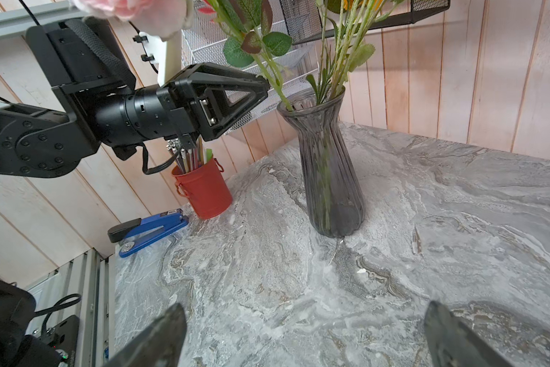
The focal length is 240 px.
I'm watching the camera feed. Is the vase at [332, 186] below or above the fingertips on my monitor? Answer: The vase at [332, 186] appears above the fingertips in the picture.
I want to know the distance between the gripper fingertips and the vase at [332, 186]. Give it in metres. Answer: My estimate: 0.276 m.
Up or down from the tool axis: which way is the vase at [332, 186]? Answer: It's down in the gripper's frame.
